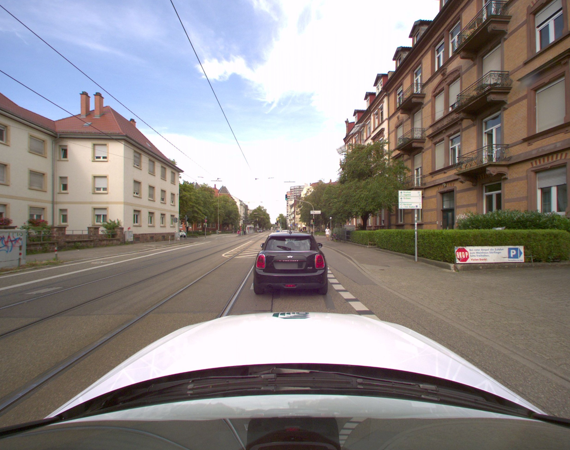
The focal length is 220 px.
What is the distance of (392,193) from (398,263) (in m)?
10.7

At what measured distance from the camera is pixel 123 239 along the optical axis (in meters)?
21.3

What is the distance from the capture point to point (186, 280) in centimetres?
670

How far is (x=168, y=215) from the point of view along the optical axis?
30.4m

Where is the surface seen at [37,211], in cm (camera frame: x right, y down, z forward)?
(-2129, -114, 1952)

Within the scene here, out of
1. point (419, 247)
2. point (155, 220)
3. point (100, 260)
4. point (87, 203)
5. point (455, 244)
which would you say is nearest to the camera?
point (455, 244)

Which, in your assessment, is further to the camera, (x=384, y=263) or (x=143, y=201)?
(x=143, y=201)

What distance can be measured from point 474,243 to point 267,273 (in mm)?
7356

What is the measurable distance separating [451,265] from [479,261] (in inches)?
38.0

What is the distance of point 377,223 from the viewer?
83.9 ft

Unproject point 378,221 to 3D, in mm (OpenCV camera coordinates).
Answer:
(10733, -379, 25286)

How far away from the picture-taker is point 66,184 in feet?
69.4

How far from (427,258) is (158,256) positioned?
13496 mm

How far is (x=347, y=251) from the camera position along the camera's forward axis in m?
14.0

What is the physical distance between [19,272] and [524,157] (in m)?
21.4

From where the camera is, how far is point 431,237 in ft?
27.7

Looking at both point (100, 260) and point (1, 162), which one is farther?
point (1, 162)

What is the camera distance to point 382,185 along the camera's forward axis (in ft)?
54.9

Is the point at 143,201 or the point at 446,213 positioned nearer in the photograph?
the point at 446,213

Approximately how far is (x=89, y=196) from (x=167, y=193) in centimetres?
920

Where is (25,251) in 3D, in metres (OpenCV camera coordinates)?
(-10.92, 1.12, 9.55)

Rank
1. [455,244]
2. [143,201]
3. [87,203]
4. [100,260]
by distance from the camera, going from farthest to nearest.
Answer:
1. [143,201]
2. [87,203]
3. [100,260]
4. [455,244]

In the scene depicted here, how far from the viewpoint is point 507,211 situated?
10815 mm
